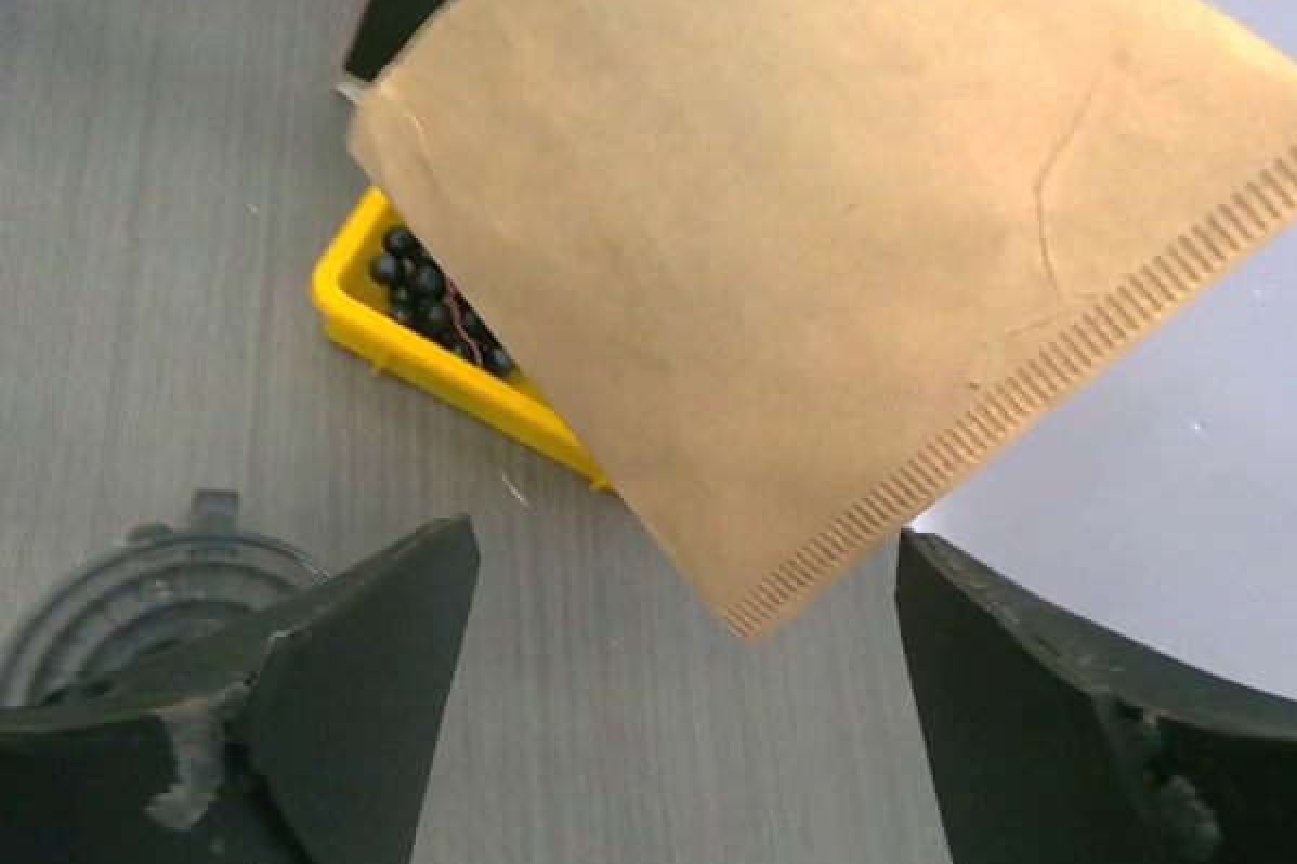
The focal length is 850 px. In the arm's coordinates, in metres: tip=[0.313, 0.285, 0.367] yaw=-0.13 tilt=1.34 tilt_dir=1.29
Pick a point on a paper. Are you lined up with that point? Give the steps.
Paper: pixel (806, 206)
Spot straight below the gripper: (680, 547)
Gap right in the picture ≈ -0.009 m (as if seen from straight overhead; perspective puts the point's pixel right of the landing spot)
Gap up in the picture ≈ 0.038 m
Picture right, in the arm's axes = (cos(yaw), sin(yaw)) = (cos(-0.13), sin(-0.13)) = (0.992, -0.130)
Picture up, in the arm's axes = (-sin(yaw), cos(yaw)) = (0.130, 0.992)
Move = gap right × picture right + gap up × picture up = -0.009 × (0.992, -0.130) + 0.038 × (0.130, 0.992) = (-0.004, 0.039) m
Goal = tip + move = (0.313, 0.285) + (-0.004, 0.039) = (0.309, 0.324) m
Distance to move = √((-0.004)² + 0.039²) = 0.039 m
Lined up (within 0.02 m)? 0.039 ≥ 0.02, so no
